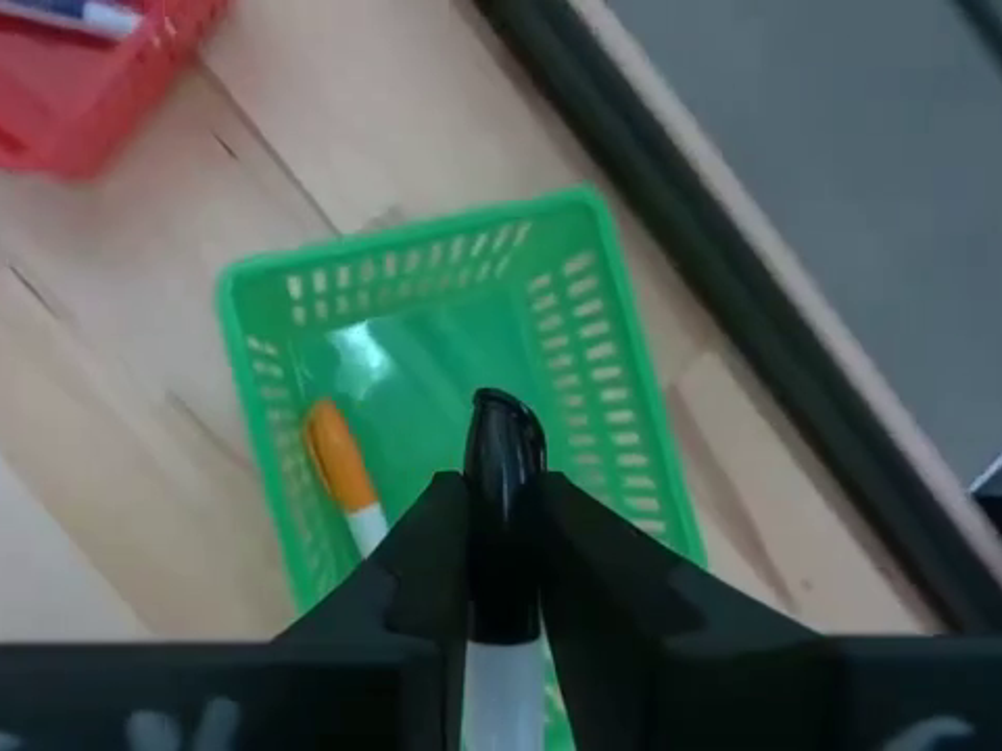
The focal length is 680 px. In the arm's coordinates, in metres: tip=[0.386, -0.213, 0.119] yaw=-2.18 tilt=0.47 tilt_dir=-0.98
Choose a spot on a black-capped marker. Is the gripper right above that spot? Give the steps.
Black-capped marker: pixel (499, 470)
Where the gripper would land: (499, 493)
Error right in the image ≈ -0.001 m
Error up in the image ≈ 0.004 m
Image right, in the arm's axes = (cos(yaw), sin(yaw)) = (cos(-2.18), sin(-2.18)) = (-0.572, -0.820)
Image up, in the arm's axes = (-sin(yaw), cos(yaw)) = (0.820, -0.572)
Move = error right × image right + error up × image up = -0.001 × (-0.572, -0.820) + 0.004 × (0.820, -0.572) = (0.004, -0.001) m
New position = tip + move = (0.386, -0.213) + (0.004, -0.001) = (0.390, -0.214) m
Length of the move = √(0.004² + (-0.001)²) = 0.004 m
Lined up (within 0.02 m)? 0.004 < 0.02, so yes
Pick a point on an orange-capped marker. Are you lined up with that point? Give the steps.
Orange-capped marker: pixel (339, 464)
Where the gripper would land: (499, 493)
Error right in the image ≈ -0.020 m
Error up in the image ≈ -0.001 m
Image right, in the arm's axes = (cos(yaw), sin(yaw)) = (cos(-2.18), sin(-2.18)) = (-0.572, -0.820)
Image up, in the arm's axes = (-sin(yaw), cos(yaw)) = (0.820, -0.572)
Move = error right × image right + error up × image up = -0.020 × (-0.572, -0.820) + (-0.001) × (0.820, -0.572) = (0.011, 0.017) m
New position = tip + move = (0.386, -0.213) + (0.011, 0.017) = (0.397, -0.196) m
Length of the move = √(0.011² + 0.017²) = 0.02025 m
Lined up (within 0.02 m)? 0.02025 ≥ 0.02, so no
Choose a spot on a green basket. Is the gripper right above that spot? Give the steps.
Green basket: pixel (602, 357)
Where the gripper would land: (499, 493)
Error right in the image ≈ 0.060 m
Error up in the image ≈ 0.032 m
Image right, in the arm's axes = (cos(yaw), sin(yaw)) = (cos(-2.18), sin(-2.18)) = (-0.572, -0.820)
Image up, in the arm's axes = (-sin(yaw), cos(yaw)) = (0.820, -0.572)
Move = error right × image right + error up × image up = 0.060 × (-0.572, -0.820) + 0.032 × (0.820, -0.572) = (-0.008, -0.068) m
New position = tip + move = (0.386, -0.213) + (-0.008, -0.068) = (0.378, -0.281) m
Length of the move = √((-0.008)² + (-0.068)²) = 0.068 m
Lined up (within 0.02 m)? 0.068 ≥ 0.02, so no
